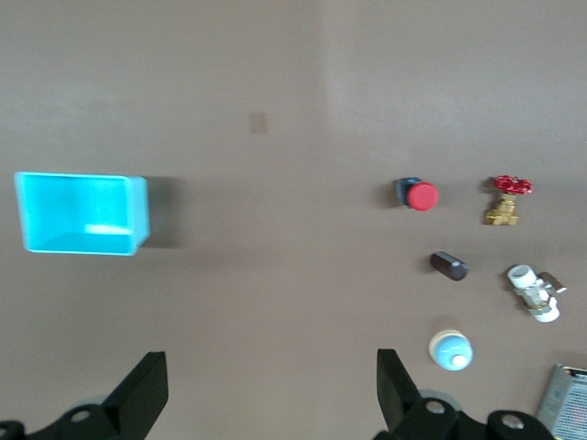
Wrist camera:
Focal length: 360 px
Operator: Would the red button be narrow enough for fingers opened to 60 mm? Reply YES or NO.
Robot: YES.
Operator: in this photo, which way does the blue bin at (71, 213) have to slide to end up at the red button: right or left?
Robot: right
